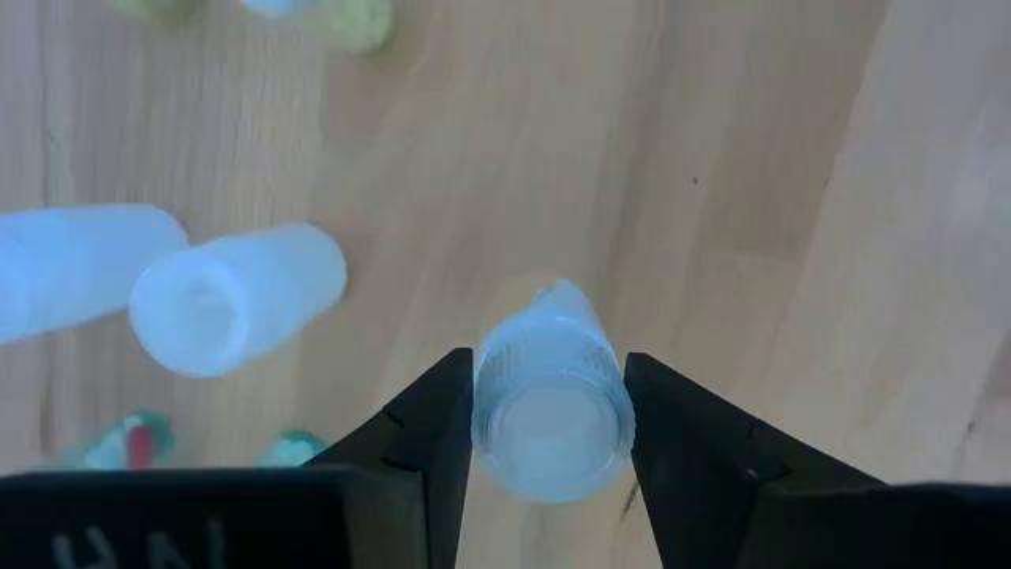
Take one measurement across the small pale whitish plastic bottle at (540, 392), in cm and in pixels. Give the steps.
Real size ≈ 3.9 cm
Edges: (505, 321), (590, 492)
Size in the image = √((590 − 505)² + (492 − 321)²) = 191 px
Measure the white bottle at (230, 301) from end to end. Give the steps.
Real size ≈ 6.1 cm
Edges: (139, 338), (342, 257)
Size in the image = √((342 − 139)² + (338 − 257)²) = 219 px
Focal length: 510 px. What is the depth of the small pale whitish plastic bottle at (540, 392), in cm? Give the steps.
Distance = focal length × real size ÷ size in the image = 510 × 3.9 ÷ 191 = 10.4 cm
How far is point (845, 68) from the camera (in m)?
0.196
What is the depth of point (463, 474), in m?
0.075
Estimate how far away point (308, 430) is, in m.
0.193
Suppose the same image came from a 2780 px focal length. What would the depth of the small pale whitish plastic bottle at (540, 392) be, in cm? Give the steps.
Distance = focal length × real size ÷ size in the image = 2780 × 3.9 ÷ 191 = 56.8 cm
